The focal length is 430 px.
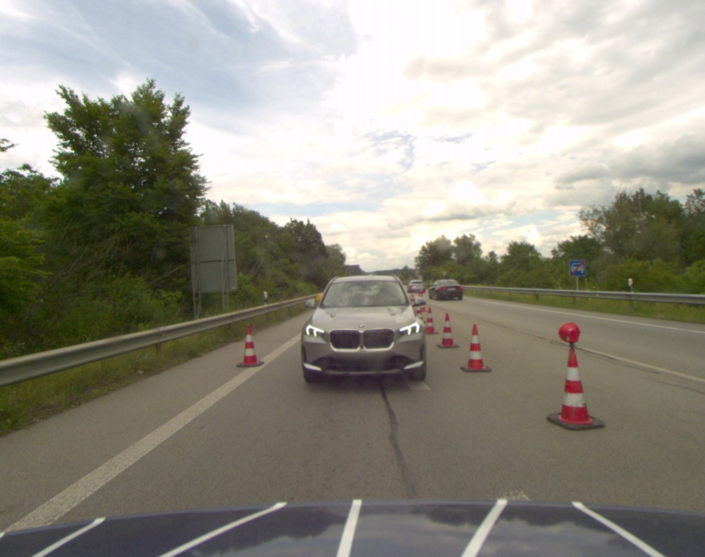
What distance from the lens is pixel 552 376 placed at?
698 centimetres

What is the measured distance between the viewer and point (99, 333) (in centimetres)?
1036

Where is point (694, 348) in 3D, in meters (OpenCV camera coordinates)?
(7.21, 1.49, 8.92)

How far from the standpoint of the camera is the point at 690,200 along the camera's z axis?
205 ft

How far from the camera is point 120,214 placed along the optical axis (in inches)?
590

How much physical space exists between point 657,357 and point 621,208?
44.3 m

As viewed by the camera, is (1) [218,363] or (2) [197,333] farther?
(2) [197,333]

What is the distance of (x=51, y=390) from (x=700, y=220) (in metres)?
71.1

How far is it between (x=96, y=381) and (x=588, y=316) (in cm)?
1567

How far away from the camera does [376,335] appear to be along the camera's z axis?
5789 mm

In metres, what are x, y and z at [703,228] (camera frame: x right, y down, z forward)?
(45.90, -6.44, 55.54)

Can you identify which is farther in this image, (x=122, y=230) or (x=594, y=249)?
(x=594, y=249)

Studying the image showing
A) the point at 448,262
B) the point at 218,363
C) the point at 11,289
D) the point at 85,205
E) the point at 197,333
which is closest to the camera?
the point at 11,289

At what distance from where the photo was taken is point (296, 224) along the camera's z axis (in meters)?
51.0

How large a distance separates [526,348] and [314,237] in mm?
42361

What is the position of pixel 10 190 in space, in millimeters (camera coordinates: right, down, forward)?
(-7243, -1844, 9208)

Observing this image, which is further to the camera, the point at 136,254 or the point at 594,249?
the point at 594,249

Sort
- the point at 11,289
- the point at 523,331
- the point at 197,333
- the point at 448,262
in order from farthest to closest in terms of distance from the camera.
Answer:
the point at 448,262 > the point at 523,331 > the point at 197,333 > the point at 11,289

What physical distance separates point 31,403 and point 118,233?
9437mm

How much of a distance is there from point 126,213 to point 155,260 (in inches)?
90.4

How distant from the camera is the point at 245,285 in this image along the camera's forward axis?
2150cm

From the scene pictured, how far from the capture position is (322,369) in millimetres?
5716

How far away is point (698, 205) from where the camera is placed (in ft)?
204
